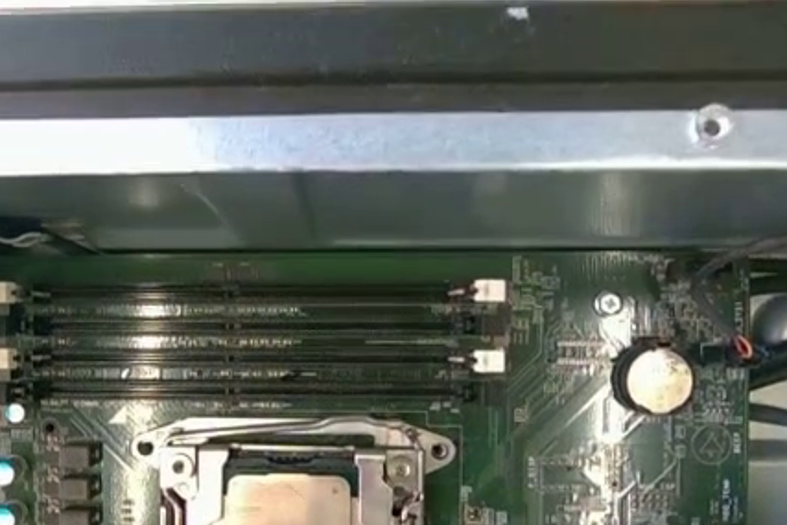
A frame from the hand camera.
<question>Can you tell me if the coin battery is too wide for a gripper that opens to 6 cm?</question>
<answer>no</answer>
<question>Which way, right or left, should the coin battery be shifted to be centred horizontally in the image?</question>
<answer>left</answer>
